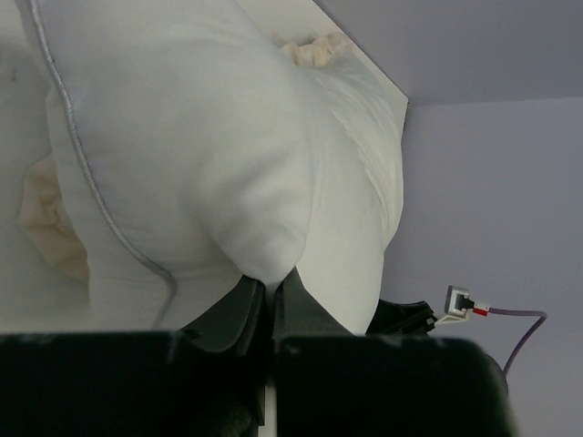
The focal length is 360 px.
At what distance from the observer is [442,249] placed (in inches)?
35.44

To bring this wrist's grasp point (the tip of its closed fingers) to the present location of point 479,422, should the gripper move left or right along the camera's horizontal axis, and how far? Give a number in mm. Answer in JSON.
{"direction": "right", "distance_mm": 20}

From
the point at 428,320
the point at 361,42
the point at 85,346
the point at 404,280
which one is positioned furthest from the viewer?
the point at 404,280

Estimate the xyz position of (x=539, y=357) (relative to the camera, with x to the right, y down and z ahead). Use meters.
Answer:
(0.536, 0.289, 0.758)

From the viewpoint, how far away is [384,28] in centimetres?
64.1

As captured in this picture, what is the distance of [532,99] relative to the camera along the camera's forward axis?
2.626ft

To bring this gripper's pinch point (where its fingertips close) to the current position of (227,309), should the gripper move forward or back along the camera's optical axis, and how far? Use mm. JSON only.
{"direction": "back", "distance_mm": 59}

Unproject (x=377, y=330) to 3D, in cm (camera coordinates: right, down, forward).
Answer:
(13.1, 16.1, 53.1)

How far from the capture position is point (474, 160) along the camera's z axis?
0.870m

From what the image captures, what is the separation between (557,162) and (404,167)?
338 mm

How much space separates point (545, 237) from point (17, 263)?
36.17 inches

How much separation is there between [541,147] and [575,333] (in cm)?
40.1

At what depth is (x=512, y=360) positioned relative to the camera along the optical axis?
78.2 cm

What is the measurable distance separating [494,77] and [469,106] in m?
0.149

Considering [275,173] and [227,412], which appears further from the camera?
[275,173]

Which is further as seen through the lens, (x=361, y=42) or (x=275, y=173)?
(x=361, y=42)

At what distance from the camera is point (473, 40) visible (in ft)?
2.039

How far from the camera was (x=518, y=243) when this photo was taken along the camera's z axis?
0.799 m

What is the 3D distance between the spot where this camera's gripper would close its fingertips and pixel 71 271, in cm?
30.1

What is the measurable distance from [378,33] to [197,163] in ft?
2.146

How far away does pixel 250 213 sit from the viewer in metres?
0.127

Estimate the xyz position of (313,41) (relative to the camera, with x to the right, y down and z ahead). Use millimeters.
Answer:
(40, -303, 595)

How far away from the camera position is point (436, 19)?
58.5 cm

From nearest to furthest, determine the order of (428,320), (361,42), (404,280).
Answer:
1. (428,320)
2. (361,42)
3. (404,280)

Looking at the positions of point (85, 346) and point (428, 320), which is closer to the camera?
point (85, 346)

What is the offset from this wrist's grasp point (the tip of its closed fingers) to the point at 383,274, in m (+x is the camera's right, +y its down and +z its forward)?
(0.265, 0.126, 0.839)

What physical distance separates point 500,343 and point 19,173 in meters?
0.925
